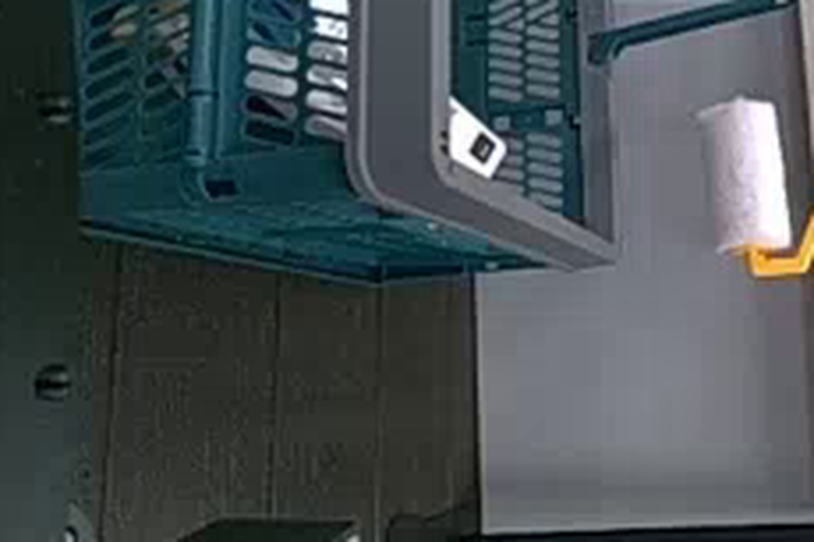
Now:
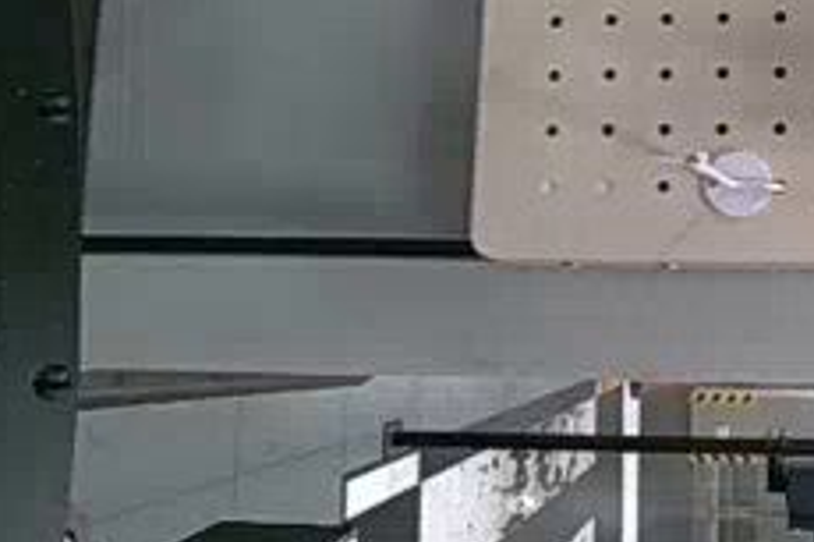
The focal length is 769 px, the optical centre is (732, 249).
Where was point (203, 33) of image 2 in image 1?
[568, 342]
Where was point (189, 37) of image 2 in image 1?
[556, 346]
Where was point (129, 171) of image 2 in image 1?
[520, 463]
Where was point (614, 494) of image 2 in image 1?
out of view
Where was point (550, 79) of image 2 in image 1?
out of view
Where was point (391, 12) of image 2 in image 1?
[726, 317]
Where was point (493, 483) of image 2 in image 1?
out of view
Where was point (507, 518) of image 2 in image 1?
out of view
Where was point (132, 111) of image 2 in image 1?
[517, 412]
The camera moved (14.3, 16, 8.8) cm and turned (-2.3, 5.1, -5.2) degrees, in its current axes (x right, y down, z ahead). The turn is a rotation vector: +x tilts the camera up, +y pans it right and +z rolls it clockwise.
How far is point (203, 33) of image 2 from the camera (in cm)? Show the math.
Same point in image 1: (568, 342)
Lens distortion: small
Without the rotation = (568, 342) rotated by (2.3, -5.1, 5.2) degrees = (489, 294)
Shift in x = 489 - 203 = 286 px
Pixels from centre = 489 - 732 = -243 px
Depth = (focal length * move right - pixels from centre * move ahead) / shift = (769 * 14.3 - (-243) * 8.8) / 286 = (10996.7 - (-2138.4)) / 286 = 13135.1 / 286 = 45.9 cm
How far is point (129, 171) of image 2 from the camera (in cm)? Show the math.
Same point in image 1: (520, 463)
Lens distortion: too large to triangulate
Depth by eye ~ 44.5 cm
